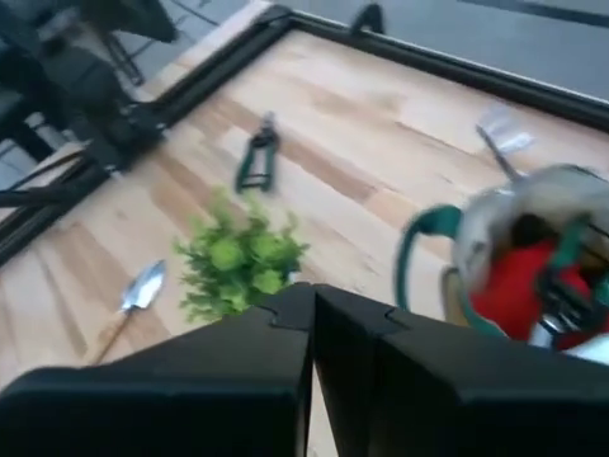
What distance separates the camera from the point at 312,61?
68.9 centimetres

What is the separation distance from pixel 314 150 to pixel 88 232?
359 millimetres

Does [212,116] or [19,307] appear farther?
[212,116]

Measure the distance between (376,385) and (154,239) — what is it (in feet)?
1.762

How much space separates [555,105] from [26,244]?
2.489ft

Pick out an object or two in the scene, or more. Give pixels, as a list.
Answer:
- bag (553, 254)

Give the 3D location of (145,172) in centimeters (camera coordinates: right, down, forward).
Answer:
(-25.6, -9.1, 64.6)

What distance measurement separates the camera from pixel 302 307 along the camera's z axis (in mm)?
81

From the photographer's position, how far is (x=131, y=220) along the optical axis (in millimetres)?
591

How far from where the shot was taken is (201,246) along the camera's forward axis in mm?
348

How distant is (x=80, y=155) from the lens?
707 millimetres

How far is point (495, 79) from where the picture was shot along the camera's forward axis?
0.535m

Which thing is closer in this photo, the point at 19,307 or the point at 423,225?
the point at 423,225

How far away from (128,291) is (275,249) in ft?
0.882

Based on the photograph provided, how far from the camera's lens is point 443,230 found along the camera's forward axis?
29.0cm

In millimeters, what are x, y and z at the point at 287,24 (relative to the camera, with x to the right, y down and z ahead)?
(-32, -371, 753)

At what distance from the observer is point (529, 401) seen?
4.1 centimetres

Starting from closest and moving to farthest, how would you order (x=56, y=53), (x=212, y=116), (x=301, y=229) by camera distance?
(x=301, y=229) < (x=56, y=53) < (x=212, y=116)
